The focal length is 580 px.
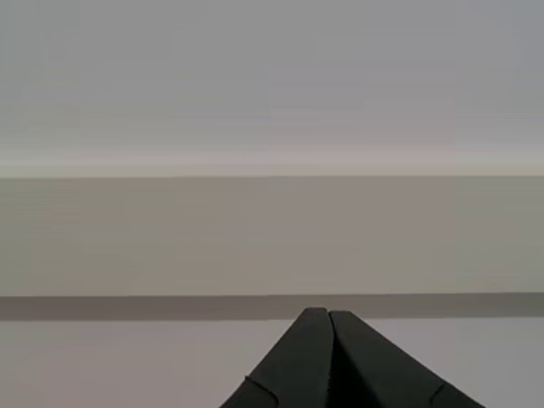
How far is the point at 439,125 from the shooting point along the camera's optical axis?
0.935 feet

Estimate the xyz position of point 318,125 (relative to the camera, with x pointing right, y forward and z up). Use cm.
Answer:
(2.3, 28.2, 3.8)

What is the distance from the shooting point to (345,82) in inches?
10.91

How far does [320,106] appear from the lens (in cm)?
28.1

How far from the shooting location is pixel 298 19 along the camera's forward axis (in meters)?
0.270

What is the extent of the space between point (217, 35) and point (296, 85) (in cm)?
4.3

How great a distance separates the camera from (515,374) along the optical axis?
0.316m

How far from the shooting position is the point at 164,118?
28.1cm

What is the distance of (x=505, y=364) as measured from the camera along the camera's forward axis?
0.316 metres

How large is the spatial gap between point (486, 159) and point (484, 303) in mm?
81

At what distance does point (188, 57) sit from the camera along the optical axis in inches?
10.79

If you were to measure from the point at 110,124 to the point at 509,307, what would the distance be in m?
0.229

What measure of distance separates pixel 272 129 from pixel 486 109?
0.104 meters

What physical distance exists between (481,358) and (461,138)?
0.124 meters

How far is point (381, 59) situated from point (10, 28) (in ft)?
0.566

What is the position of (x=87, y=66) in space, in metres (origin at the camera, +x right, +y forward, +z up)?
(-0.086, 0.270, 0.064)

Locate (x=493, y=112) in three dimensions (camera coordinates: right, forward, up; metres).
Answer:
(0.107, 0.282, 0.044)

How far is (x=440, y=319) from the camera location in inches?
12.40
